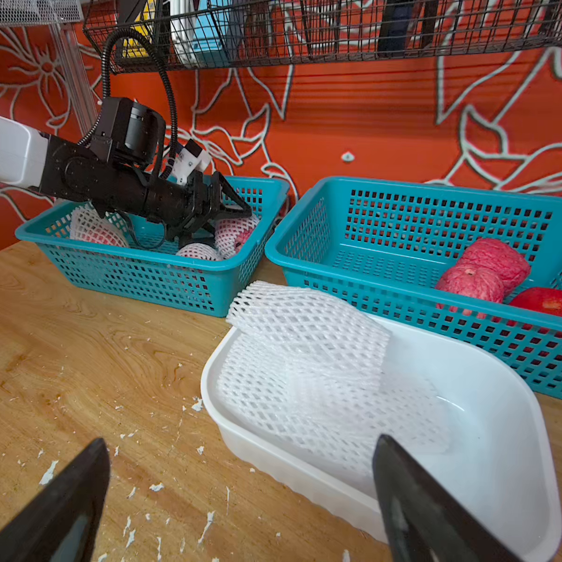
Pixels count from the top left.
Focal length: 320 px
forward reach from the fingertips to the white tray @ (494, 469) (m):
0.096
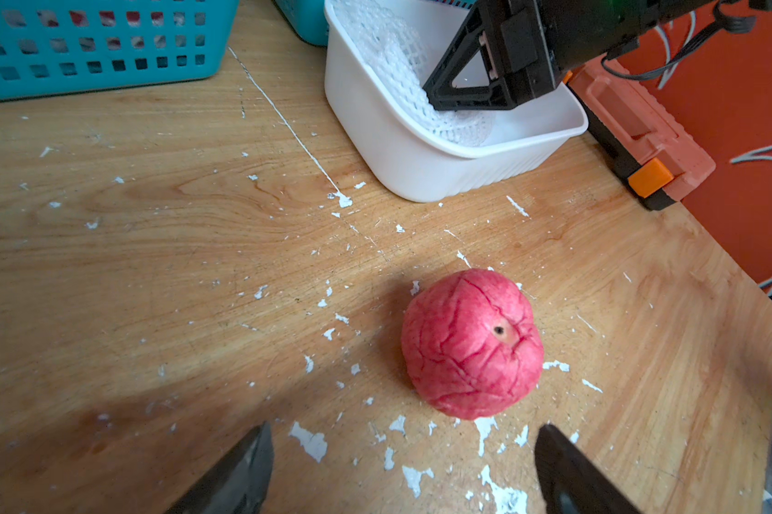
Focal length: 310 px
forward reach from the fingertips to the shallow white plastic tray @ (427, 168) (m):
0.146
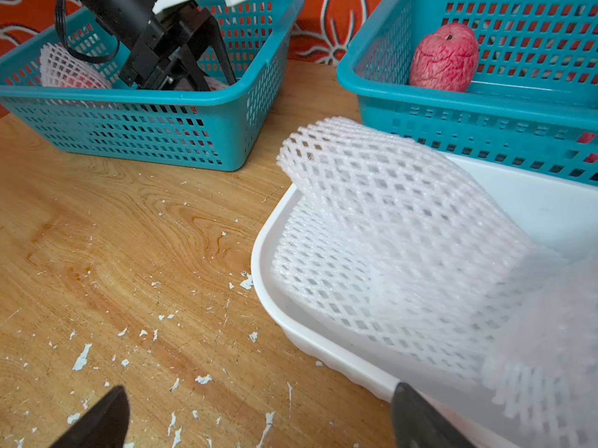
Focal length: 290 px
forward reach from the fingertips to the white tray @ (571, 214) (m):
0.111
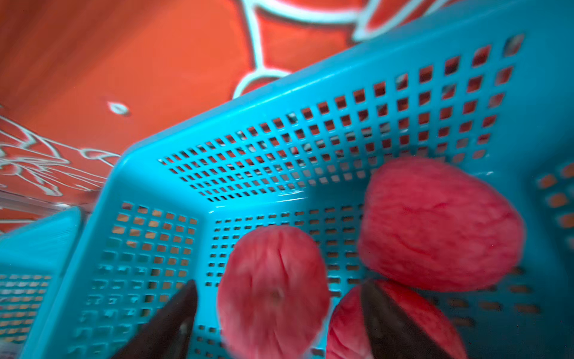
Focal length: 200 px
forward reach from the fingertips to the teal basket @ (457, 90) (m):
0.048
